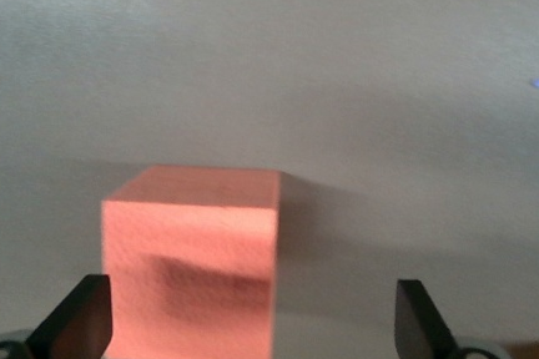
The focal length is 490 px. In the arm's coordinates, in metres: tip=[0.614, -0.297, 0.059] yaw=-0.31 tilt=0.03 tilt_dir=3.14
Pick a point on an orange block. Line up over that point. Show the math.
Orange block: pixel (192, 279)
Spot straight below the gripper: (255, 299)
Gap right in the image ≈ -0.021 m
Gap up in the image ≈ 0.007 m
Image right, in the arm's axes = (cos(yaw), sin(yaw)) = (cos(-0.31), sin(-0.31)) = (0.952, -0.305)
Image up, in the arm's axes = (-sin(yaw), cos(yaw)) = (0.305, 0.952)
Move = gap right × image right + gap up × image up = -0.021 × (0.952, -0.305) + 0.007 × (0.305, 0.952) = (-0.018, 0.013) m
Goal = tip + move = (0.614, -0.297) + (-0.018, 0.013) = (0.596, -0.284) m
Length of the move = √((-0.018)² + 0.013²) = 0.022 m
Already lined up (within 0.02 m)? 0.022 ≥ 0.02, so no
